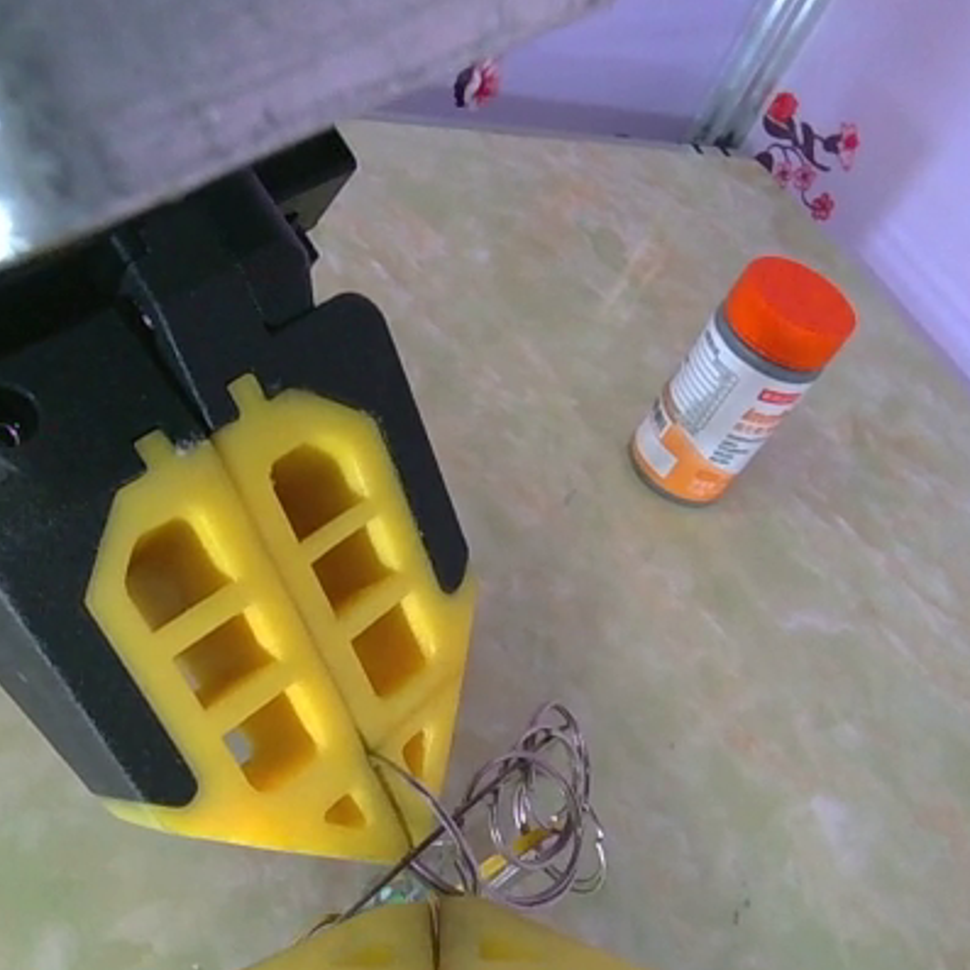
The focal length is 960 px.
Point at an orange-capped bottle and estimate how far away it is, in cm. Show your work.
Pixel: (783, 321)
Opposite edges: (654, 488), (819, 273)
Apparent span = √((819 - 654)² + (488 - 273)²) = 271 px
True span ≈ 11.6 cm
Depth = focal length · true span / apparent span = 960 · 11.6 / 271 = 41.1 cm
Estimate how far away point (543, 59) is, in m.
0.703
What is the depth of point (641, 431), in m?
0.459
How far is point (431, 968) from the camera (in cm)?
7.6
